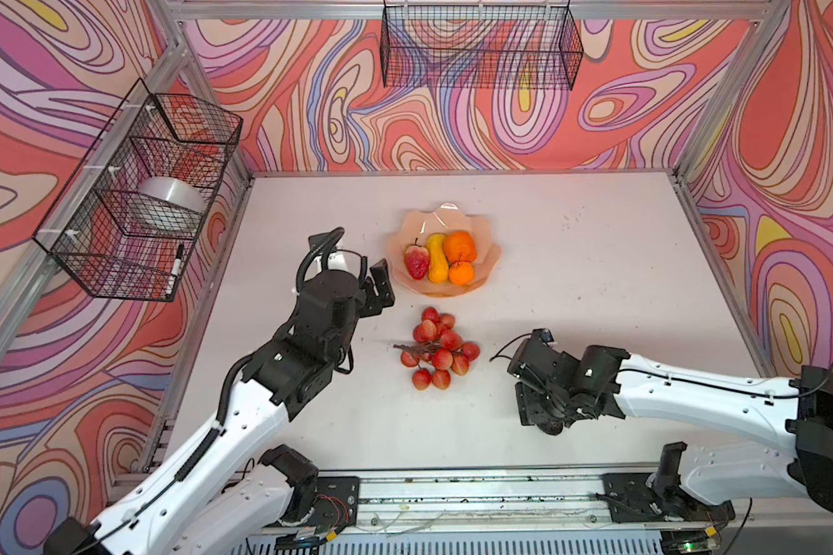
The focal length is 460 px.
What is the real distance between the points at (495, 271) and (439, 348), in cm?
25.9
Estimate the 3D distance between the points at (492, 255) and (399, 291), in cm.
22.9
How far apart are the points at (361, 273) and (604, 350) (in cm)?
34.2
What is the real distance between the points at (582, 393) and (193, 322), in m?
0.846
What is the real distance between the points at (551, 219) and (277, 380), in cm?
78.2
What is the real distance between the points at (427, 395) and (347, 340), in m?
0.323
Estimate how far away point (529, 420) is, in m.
0.716
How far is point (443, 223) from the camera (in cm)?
109.0
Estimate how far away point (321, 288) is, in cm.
56.1
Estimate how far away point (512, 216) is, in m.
1.144
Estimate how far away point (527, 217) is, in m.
1.142
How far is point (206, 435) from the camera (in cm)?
46.4
